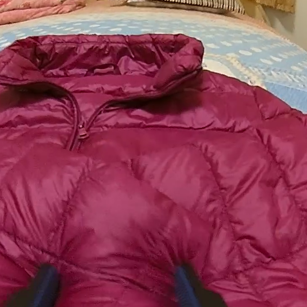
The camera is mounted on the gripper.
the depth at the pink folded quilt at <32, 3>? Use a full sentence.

The range from the camera to the pink folded quilt at <32, 3> is 38.4 in.

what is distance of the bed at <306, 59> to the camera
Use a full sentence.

The z-distance from the camera to the bed at <306, 59> is 23.3 in.

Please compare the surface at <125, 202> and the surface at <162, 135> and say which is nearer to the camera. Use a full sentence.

When the surface at <125, 202> and the surface at <162, 135> are compared by distance to the camera, the closer is the surface at <125, 202>.

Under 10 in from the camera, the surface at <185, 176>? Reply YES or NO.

YES.

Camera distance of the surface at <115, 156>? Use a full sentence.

The estimated depth of the surface at <115, 156> from the camera is 6.4 in.

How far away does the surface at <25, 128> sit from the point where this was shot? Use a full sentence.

The surface at <25, 128> lies at roughly 7.7 in from the camera.

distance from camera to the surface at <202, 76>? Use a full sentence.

Measured from the camera, the surface at <202, 76> is 10.4 in away.

